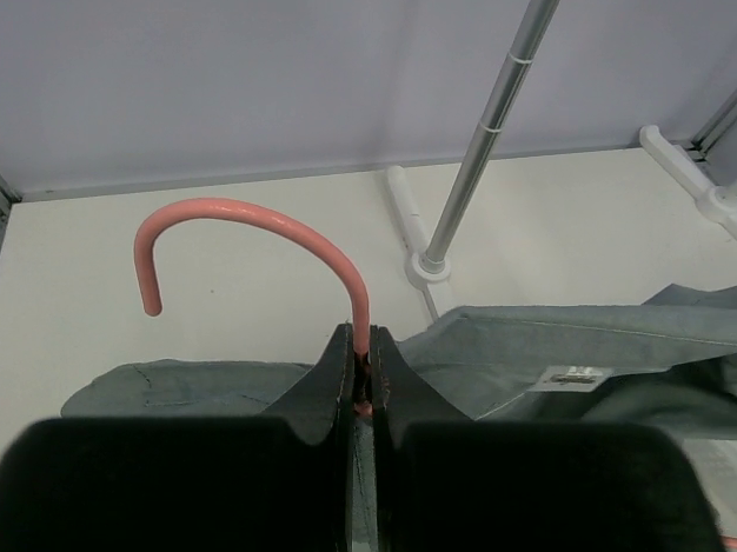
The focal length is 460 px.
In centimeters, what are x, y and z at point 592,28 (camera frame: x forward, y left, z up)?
(62.7, -31.0, 34.2)

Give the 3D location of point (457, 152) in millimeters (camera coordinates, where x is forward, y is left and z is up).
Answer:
(774, -150, 208)

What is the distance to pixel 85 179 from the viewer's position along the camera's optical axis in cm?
66.3

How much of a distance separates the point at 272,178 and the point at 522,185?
0.400 metres

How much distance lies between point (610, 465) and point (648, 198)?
86.2 cm

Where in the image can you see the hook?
(253, 220)

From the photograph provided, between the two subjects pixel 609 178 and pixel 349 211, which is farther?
pixel 609 178

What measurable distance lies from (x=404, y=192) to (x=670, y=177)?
1.590 ft

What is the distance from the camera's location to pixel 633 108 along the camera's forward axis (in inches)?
30.46

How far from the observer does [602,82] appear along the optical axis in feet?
2.334

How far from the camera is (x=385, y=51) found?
0.591 metres

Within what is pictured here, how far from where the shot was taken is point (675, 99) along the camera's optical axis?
0.776 metres

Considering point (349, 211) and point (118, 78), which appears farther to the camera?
point (349, 211)

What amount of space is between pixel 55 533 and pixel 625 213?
2.727ft

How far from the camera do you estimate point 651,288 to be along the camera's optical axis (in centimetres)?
65.1

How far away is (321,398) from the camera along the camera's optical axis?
88 millimetres

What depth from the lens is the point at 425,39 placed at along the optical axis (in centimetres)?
58.9

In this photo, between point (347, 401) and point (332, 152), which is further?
point (332, 152)
